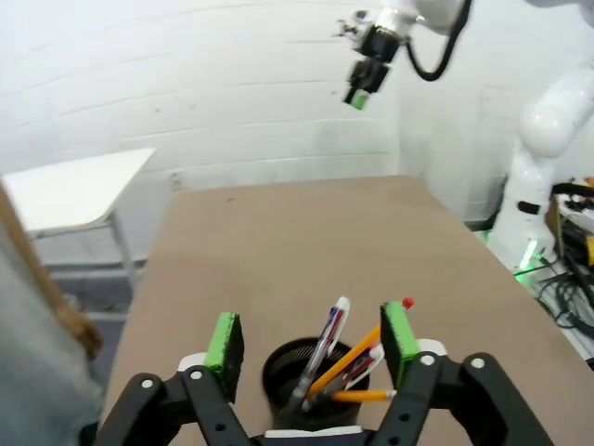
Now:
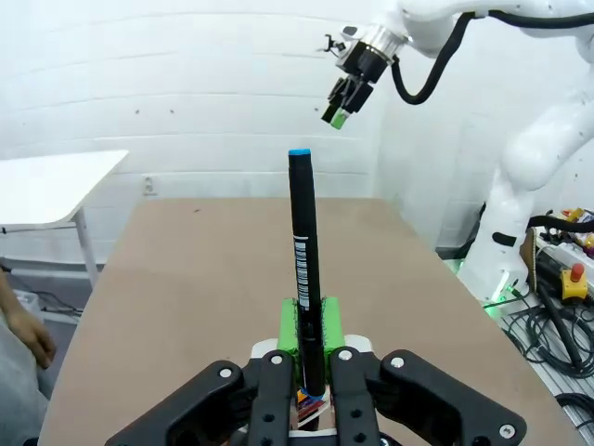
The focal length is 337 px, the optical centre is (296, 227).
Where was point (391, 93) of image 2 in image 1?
[407, 71]
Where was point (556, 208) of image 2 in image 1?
[577, 175]
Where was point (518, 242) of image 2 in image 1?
[542, 210]
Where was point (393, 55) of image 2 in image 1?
[406, 35]
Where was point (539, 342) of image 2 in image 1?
[568, 308]
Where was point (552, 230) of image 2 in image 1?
[575, 198]
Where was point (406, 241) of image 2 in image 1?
[434, 214]
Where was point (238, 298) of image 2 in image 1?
[279, 279]
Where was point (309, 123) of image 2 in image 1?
[328, 107]
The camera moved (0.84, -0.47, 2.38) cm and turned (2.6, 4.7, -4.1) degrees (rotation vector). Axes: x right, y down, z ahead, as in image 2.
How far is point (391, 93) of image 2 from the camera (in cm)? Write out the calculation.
Match in image 1: (407, 71)
Lens distortion: too large to triangulate
Depth by eye ~ 153.9 cm
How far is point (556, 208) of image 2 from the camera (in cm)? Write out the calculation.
Match in image 1: (577, 175)
Lens distortion: too large to triangulate
Depth by eye ~ 210.1 cm
